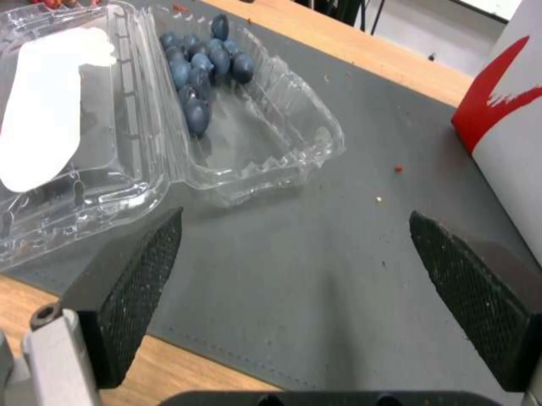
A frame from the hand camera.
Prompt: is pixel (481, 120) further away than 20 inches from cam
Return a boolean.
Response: false

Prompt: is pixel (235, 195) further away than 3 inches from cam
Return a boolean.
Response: true

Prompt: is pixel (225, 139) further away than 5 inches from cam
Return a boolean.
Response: true

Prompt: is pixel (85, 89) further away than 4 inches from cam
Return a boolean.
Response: true

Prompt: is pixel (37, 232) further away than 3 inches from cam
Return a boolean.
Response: true

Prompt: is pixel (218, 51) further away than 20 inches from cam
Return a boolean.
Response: false

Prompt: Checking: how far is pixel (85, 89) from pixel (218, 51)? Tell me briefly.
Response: The straight-line distance between pixel (85, 89) and pixel (218, 51) is 4.8 inches.

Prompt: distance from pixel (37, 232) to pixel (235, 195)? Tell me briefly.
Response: Measured point to point, pixel (37, 232) and pixel (235, 195) are 3.8 inches apart.

